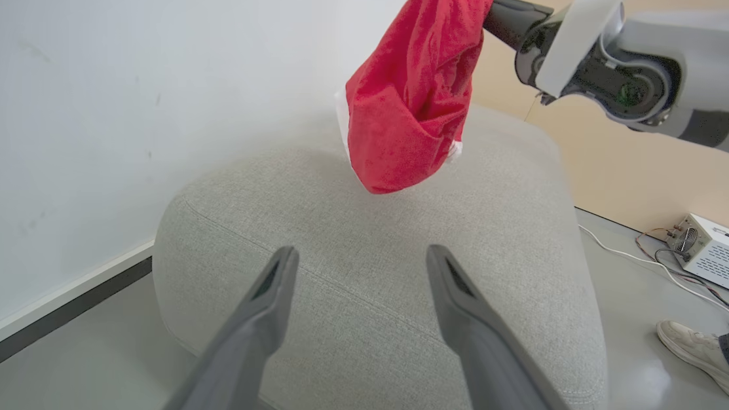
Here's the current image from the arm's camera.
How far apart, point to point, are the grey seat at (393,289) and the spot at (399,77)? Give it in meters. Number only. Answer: 0.192
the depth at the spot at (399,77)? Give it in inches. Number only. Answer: 10.4
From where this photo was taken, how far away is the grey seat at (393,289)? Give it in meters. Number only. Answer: 0.315
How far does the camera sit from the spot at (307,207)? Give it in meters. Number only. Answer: 0.378
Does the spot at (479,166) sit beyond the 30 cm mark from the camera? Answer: yes
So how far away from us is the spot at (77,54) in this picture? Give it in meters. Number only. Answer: 0.419
